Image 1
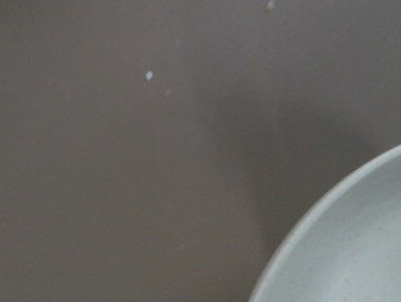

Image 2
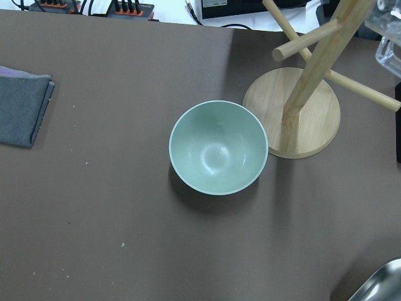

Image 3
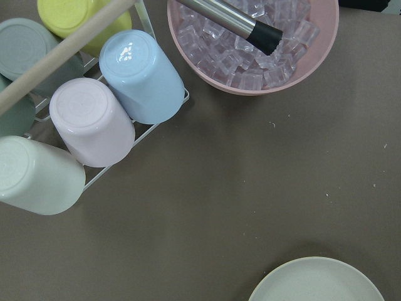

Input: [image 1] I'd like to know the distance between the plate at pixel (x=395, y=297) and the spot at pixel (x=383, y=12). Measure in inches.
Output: 6.0 in
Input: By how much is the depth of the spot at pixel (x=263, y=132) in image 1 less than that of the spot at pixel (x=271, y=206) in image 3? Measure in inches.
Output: 6.5 in
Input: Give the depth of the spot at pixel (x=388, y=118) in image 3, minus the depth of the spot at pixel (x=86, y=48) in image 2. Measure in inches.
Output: -3.7 in
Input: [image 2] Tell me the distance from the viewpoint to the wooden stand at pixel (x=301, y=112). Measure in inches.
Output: 17.7 in
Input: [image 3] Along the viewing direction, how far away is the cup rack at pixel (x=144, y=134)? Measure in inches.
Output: 16.1 in
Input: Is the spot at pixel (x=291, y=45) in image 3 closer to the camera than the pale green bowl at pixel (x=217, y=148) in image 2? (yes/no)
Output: Yes
